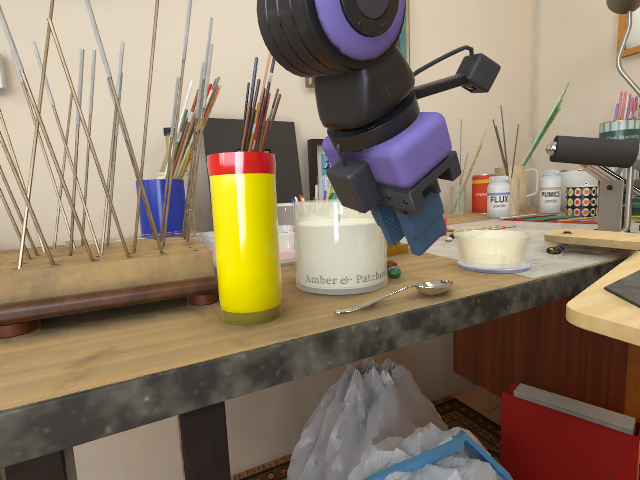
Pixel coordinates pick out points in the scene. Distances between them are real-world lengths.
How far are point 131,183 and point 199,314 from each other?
0.836 metres

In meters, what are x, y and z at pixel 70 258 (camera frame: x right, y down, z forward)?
(-0.249, 0.018, 0.368)

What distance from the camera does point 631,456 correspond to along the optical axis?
867mm

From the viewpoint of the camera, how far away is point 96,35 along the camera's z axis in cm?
29.9

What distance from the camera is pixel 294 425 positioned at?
134.0 centimetres

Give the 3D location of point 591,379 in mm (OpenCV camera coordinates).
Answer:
(768, 394, 1043)

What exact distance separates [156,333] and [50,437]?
0.336ft

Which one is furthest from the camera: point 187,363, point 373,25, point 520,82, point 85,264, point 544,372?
point 520,82

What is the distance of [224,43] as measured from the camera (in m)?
1.108

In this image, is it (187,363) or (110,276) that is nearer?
(187,363)

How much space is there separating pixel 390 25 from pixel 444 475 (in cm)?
74.3

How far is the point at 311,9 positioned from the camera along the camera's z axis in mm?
200

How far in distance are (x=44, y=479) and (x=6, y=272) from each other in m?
0.165

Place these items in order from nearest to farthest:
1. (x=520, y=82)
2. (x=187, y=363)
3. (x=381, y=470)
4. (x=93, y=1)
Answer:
(x=187, y=363) → (x=381, y=470) → (x=93, y=1) → (x=520, y=82)

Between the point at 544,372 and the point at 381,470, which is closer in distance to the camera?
the point at 381,470

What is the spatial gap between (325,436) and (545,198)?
106.6 centimetres

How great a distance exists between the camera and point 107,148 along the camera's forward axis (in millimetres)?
1001

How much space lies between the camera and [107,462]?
3.531 ft

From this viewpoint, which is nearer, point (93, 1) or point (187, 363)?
point (187, 363)

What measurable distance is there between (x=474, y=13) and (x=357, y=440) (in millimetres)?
1661

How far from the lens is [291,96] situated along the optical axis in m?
1.216

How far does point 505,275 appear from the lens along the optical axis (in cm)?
44.4

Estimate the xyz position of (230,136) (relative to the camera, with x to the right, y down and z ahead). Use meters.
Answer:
(-0.271, -0.313, 1.117)
